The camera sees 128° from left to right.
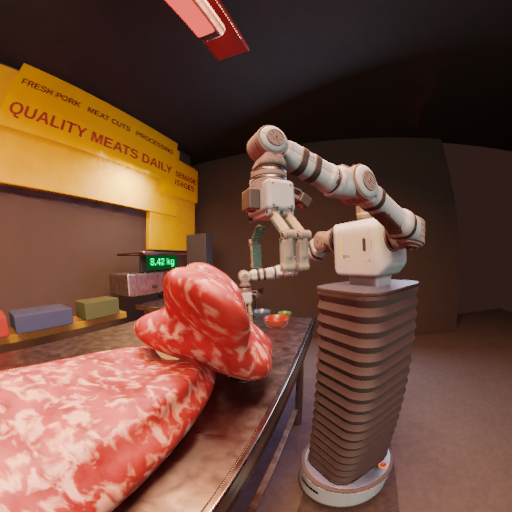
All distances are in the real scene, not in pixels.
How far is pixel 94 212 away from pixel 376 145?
405.1 centimetres

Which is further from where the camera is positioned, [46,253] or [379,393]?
[46,253]

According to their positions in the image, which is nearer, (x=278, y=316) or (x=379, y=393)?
(x=379, y=393)

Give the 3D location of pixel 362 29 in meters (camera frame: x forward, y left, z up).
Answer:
(1.104, -0.900, 1.915)

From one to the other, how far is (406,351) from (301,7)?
90.40 inches

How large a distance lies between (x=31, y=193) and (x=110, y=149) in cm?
102.4

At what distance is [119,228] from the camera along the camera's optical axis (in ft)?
7.943

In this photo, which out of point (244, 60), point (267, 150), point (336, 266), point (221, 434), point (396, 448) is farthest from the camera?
point (244, 60)

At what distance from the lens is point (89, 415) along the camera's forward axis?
0.796ft

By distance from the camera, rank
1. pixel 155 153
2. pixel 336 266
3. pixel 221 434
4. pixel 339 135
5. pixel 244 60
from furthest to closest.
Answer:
1. pixel 339 135
2. pixel 155 153
3. pixel 244 60
4. pixel 336 266
5. pixel 221 434

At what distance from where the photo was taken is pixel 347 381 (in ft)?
2.196

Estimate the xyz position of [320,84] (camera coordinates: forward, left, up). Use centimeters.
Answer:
(197.5, -71.3, 189.5)

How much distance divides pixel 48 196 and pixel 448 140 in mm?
5565

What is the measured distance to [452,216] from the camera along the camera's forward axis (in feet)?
8.603

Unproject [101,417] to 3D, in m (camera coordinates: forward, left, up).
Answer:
(0.250, 0.254, -0.265)

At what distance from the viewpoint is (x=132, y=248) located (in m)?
2.620

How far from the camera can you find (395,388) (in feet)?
2.239

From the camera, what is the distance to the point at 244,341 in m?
0.449

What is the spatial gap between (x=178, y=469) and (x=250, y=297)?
0.903 m

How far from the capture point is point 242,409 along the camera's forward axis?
531 millimetres

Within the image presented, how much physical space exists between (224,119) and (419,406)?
12.655ft

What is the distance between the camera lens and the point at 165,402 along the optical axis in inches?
14.22

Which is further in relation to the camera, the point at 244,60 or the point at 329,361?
the point at 244,60
